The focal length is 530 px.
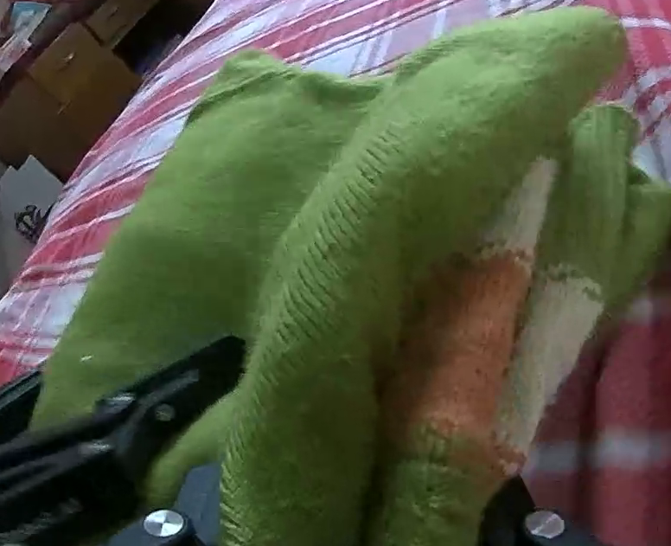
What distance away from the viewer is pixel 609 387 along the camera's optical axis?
116 millimetres

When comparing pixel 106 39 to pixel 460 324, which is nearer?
pixel 460 324

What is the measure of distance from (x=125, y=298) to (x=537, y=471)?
155 millimetres

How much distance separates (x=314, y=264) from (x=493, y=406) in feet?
0.137

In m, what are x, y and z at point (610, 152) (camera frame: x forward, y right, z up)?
(0.124, 0.072, 0.032)

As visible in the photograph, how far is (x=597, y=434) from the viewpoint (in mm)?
111

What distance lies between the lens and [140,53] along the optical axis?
5.837 ft

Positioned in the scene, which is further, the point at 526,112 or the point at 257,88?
the point at 257,88

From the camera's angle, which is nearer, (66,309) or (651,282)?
(651,282)

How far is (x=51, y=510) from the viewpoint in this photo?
10.7cm

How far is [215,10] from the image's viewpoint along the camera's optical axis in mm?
698

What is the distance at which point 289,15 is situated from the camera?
44.5 centimetres

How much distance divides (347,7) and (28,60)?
4.470 ft

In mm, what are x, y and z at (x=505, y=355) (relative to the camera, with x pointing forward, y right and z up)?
(97, 32, -16)

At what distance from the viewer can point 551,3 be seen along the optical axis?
220mm

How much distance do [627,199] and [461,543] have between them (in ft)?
0.321

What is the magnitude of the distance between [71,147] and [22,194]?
1.053 feet

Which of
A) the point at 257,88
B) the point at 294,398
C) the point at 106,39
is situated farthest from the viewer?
the point at 106,39

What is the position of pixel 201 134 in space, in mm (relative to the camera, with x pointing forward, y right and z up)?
(234, -61, 64)

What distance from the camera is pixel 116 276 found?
196mm

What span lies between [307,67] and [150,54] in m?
1.735

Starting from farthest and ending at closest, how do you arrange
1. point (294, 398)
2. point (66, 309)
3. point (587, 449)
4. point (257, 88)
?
1. point (66, 309)
2. point (257, 88)
3. point (587, 449)
4. point (294, 398)

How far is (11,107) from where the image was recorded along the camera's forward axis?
1.408 meters
